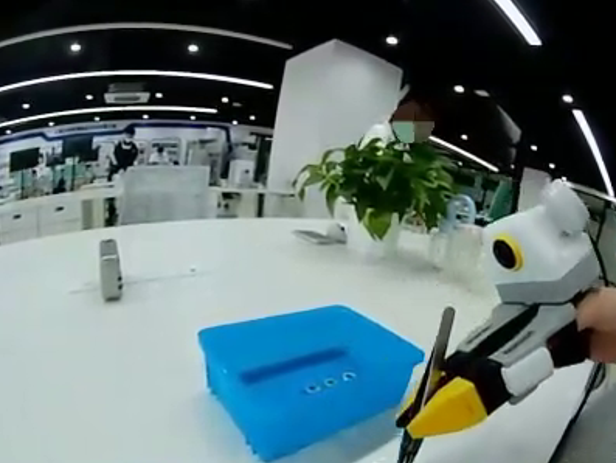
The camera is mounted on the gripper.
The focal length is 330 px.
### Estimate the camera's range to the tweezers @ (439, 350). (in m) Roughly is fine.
Approximately 0.18 meters.

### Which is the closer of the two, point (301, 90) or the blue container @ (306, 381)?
The blue container @ (306, 381) is closest.

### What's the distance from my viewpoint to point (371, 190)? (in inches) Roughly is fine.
Its depth is about 30 inches.

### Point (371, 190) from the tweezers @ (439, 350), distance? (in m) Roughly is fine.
Just about 0.60 meters.

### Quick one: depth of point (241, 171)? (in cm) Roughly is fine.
It's 335 centimeters away.

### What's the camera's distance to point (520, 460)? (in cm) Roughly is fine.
Point (520, 460) sits about 18 centimeters away.

